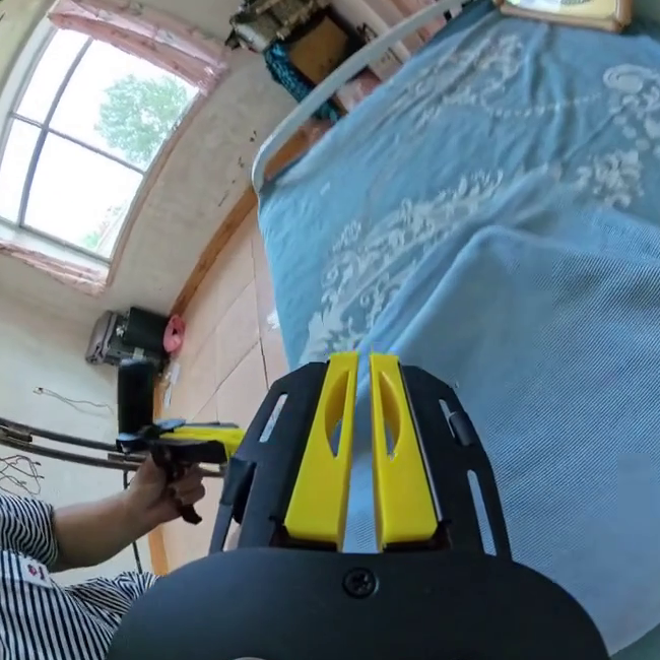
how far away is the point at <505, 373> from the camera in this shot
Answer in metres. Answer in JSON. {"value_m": 0.222}
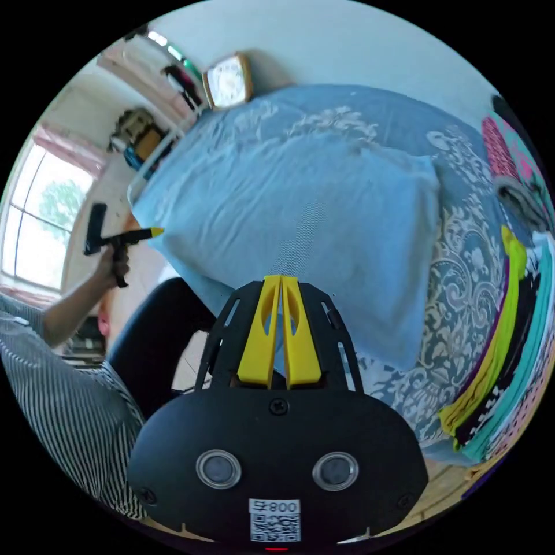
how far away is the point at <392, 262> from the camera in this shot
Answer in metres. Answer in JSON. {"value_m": 0.247}
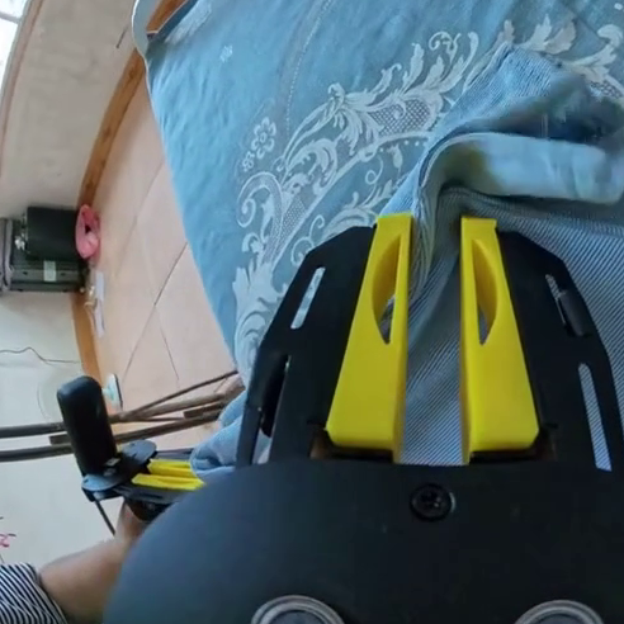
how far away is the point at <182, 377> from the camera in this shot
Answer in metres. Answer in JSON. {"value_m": 2.147}
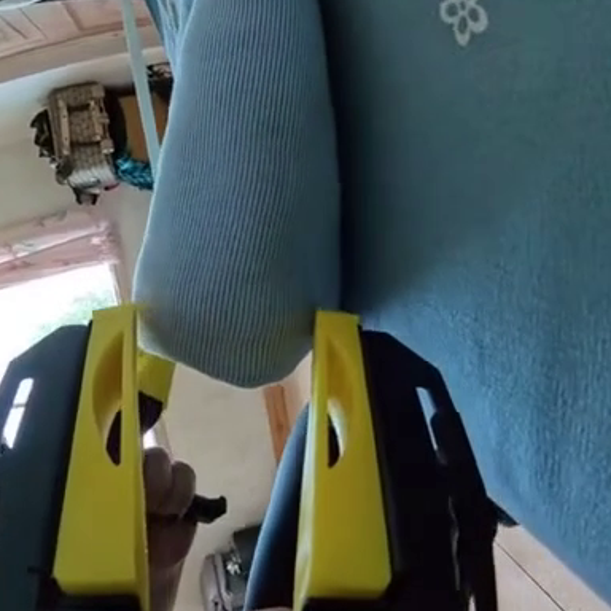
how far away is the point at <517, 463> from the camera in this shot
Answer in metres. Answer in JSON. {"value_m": 0.142}
